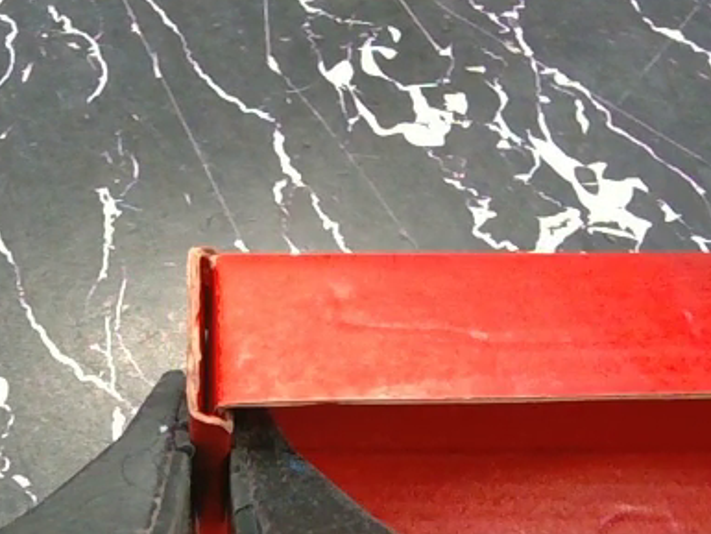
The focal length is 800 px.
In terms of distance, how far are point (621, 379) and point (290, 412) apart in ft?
0.134

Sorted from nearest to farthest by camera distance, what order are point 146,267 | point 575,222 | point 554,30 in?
1. point 146,267
2. point 575,222
3. point 554,30

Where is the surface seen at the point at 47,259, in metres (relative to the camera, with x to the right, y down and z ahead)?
(-0.076, -0.002, 0.188)

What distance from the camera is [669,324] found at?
108 mm

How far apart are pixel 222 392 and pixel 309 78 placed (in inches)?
6.11

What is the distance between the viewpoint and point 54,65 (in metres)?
0.221

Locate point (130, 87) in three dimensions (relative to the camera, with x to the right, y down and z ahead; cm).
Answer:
(-6.3, -5.1, 22.1)

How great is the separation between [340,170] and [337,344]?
0.123 metres

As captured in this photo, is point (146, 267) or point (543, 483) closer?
point (543, 483)

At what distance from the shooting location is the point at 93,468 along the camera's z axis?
9.6 centimetres

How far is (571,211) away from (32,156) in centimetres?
14.4

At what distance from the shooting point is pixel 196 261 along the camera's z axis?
105 millimetres

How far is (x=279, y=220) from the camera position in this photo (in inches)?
8.12

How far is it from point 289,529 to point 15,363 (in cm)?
11.7

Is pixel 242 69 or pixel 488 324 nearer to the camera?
pixel 488 324

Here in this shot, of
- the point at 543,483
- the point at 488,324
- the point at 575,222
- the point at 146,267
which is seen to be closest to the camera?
the point at 488,324

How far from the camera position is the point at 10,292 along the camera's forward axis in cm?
18.2

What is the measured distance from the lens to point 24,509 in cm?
15.7

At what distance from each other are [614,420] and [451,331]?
36 millimetres

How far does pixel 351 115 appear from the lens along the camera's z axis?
22.8 centimetres

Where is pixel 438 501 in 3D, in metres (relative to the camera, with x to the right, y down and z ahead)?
(0.015, 0.044, 0.153)

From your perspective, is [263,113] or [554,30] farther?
[554,30]

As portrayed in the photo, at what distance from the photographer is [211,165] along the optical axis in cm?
21.2
